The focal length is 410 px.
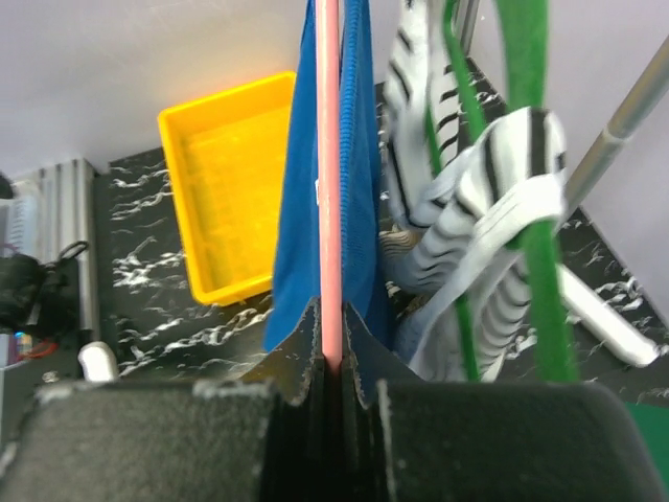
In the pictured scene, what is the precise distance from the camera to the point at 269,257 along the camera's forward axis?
608 millimetres

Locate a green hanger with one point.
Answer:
(541, 282)

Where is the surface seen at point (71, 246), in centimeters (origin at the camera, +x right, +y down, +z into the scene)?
(-41.1, -1.4, 62.3)

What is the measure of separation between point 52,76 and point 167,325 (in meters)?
0.41

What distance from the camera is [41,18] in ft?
1.76

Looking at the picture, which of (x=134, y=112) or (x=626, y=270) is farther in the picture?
(x=134, y=112)

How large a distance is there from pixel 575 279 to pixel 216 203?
536mm

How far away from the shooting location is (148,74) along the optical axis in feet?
2.11

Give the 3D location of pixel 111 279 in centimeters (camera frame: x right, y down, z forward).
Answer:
(-34.4, 3.7, 61.5)

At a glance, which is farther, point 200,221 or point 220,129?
point 220,129

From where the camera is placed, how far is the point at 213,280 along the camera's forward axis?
0.59 metres

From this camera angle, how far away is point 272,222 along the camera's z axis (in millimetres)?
637

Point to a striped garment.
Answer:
[481,199]

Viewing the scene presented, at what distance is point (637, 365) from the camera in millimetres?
489

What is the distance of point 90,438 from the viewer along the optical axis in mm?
31

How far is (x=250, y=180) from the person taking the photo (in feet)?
2.22

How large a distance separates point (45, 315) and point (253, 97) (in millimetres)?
462

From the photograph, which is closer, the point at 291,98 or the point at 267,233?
the point at 267,233

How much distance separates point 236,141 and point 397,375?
702mm
